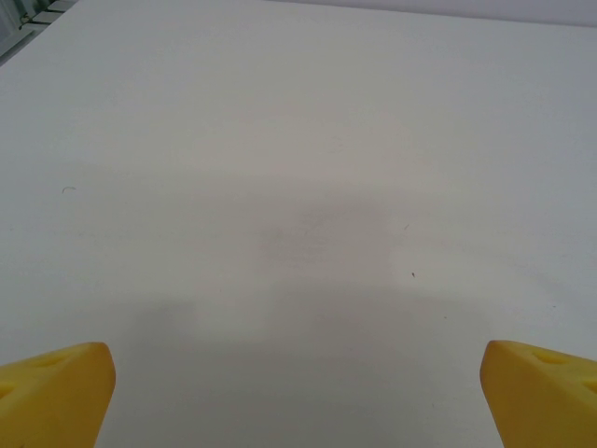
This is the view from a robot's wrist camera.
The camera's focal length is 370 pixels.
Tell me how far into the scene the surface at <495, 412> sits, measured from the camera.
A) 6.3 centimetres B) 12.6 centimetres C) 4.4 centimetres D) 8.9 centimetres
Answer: D
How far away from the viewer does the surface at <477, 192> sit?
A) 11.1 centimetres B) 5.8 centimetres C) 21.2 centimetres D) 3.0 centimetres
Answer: C
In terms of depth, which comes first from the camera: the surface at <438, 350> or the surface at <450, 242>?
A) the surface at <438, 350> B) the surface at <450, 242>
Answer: A
